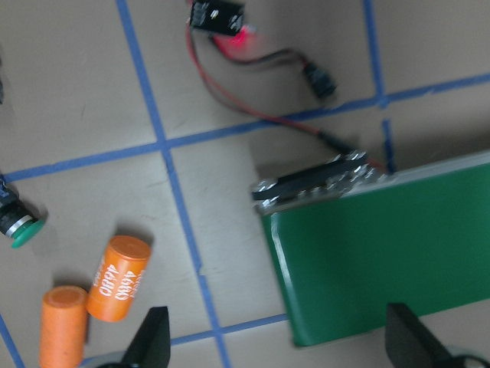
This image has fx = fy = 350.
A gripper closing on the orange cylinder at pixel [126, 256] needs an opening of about 4.5cm.
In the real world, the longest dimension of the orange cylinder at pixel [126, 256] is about 9.2cm.
